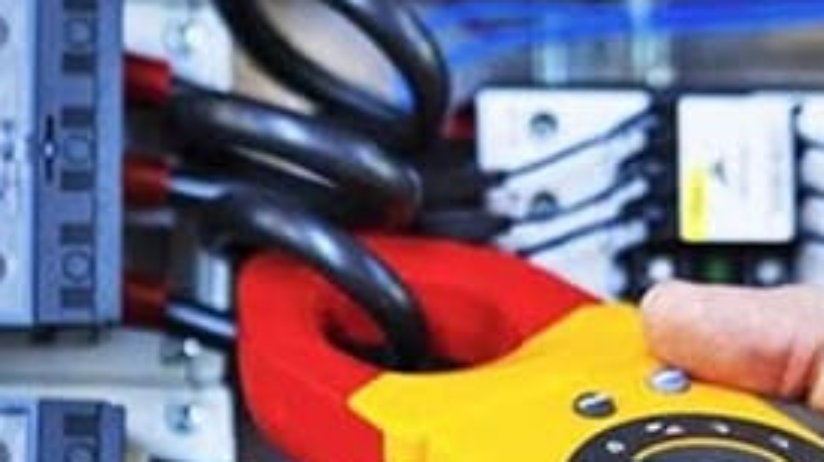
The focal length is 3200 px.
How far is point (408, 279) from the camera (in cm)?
79.4
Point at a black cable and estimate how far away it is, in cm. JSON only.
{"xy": [300, 152], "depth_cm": 79.7}
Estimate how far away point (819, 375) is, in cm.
78.8
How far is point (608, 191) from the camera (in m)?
0.85
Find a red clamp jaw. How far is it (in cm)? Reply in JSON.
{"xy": [357, 445], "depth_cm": 74.2}
